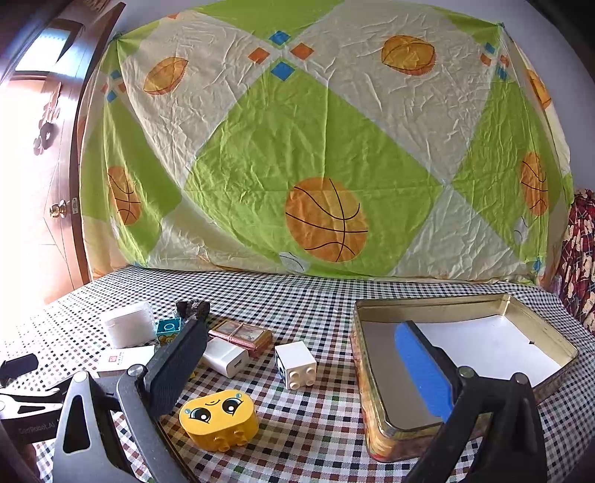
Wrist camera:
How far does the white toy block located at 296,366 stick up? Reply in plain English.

The white toy block located at 296,366 rises 3.0 cm from the table.

